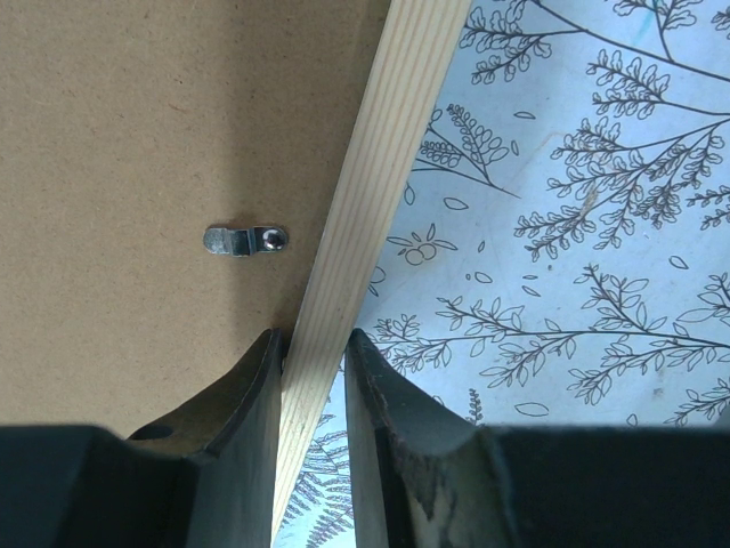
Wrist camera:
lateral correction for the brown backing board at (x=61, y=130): Left
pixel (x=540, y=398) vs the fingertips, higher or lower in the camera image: Lower
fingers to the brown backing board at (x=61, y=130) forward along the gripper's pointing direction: 0.03 metres
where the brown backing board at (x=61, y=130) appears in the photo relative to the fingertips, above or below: Above
